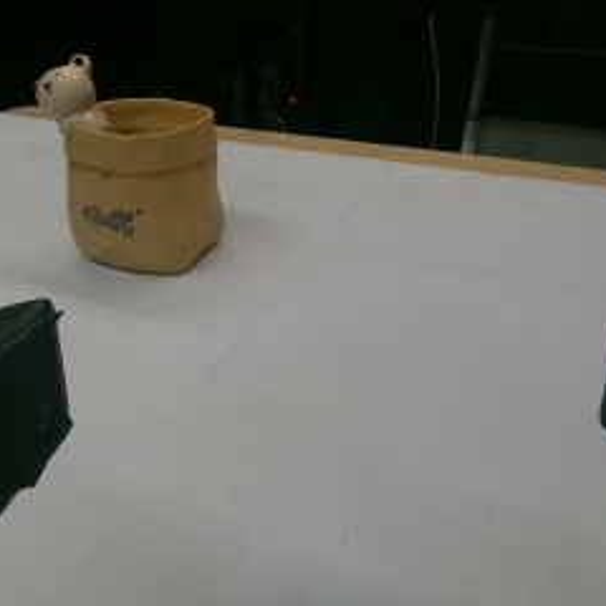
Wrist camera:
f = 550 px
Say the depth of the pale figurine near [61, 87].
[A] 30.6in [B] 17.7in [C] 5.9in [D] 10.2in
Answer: [D]
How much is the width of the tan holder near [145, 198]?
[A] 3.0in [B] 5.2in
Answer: [A]
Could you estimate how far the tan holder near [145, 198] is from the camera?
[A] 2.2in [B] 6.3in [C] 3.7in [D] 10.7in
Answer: [D]
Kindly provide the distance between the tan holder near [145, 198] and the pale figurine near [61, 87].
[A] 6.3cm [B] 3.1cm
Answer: [A]
